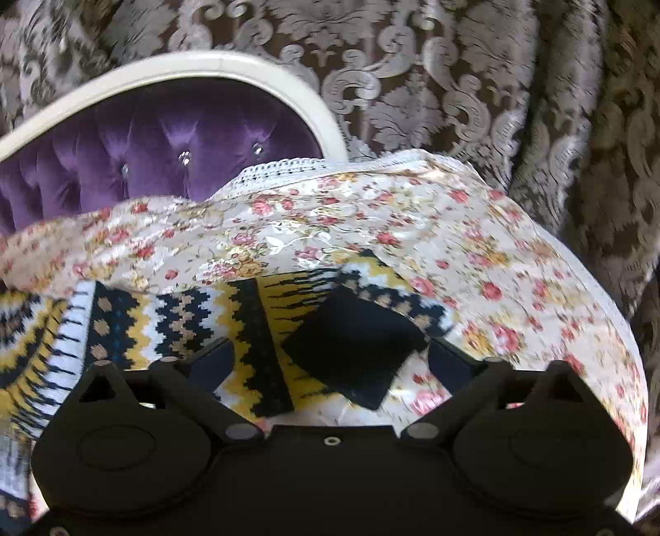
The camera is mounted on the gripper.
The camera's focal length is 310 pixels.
Input: Please compute the straight-line distance between pixel (243,277) and pixel (91,337). Report lengths in millimetres.
Output: 131 millimetres.
Input: Please compute the straight-line distance between pixel (340,81) and pixel (352,296). Report lengths in millimetres.
Output: 319 millimetres.
Input: Please compute the straight-line distance between pixel (121,181) and pixel (364,404). Report lengths in millimetres.
Output: 405 millimetres.
